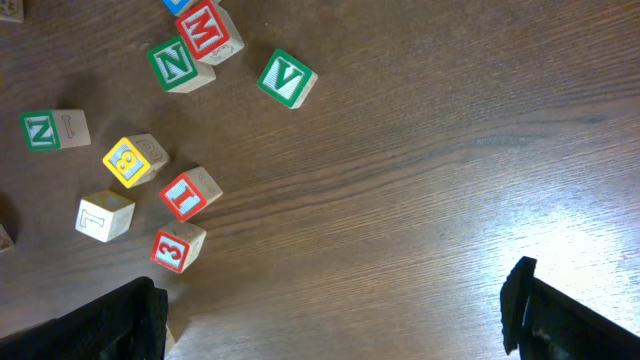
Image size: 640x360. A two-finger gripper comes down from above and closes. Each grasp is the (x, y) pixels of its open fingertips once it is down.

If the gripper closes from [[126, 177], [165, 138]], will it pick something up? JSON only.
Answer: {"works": true}

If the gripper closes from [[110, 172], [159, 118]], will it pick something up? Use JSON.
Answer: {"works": true}

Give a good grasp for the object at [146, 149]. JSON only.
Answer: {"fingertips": [[126, 133], [160, 185]]}

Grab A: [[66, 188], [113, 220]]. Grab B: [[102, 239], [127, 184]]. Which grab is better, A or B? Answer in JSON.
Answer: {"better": "B", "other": "finger_hits_object"}

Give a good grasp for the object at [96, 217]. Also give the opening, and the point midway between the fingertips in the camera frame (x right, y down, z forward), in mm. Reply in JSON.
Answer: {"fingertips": [[78, 184], [144, 245]], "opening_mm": 80, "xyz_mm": [-186, 33, 292]}

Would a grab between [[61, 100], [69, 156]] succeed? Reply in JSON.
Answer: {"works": true}

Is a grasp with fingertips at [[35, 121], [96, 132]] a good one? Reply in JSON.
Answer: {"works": true}

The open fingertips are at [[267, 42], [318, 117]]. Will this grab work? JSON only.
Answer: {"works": true}

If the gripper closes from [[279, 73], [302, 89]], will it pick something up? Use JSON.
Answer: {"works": false, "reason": "too_narrow"}

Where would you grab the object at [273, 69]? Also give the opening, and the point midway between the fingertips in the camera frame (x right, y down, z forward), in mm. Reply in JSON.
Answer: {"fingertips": [[262, 61], [320, 101]], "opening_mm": 53, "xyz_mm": [-20, -74, 246]}

